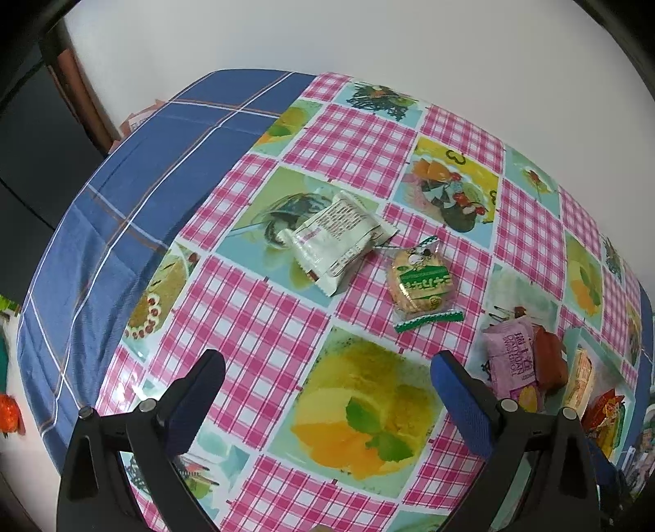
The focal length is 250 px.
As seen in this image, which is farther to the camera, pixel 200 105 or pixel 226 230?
pixel 200 105

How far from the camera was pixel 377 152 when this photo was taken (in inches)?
9.92

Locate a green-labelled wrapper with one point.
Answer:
(422, 282)

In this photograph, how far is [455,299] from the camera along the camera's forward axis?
0.669 ft

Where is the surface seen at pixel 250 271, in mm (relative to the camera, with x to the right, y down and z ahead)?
(-65, -8, 207)

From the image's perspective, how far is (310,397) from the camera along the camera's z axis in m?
0.175

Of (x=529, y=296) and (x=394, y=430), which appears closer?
(x=394, y=430)

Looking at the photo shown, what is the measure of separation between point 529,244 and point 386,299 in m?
0.197

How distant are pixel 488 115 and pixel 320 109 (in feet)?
0.800

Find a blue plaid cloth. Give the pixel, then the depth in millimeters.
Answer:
(123, 229), 221 millimeters

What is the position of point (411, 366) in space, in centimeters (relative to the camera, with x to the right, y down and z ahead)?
(6.7, 6.8, 18.4)

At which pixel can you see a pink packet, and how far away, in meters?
[510, 360], 0.155 meters

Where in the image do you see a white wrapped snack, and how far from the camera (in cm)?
[336,242], 19.8 cm

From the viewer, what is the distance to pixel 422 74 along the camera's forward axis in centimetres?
24.7

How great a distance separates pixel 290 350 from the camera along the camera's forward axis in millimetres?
187

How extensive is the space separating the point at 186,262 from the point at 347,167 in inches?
7.39

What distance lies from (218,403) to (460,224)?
277 millimetres

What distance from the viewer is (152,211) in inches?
9.04

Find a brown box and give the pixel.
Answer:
(549, 360)

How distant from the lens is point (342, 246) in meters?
0.197

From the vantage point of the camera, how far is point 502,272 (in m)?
0.212

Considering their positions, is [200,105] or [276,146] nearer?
[276,146]
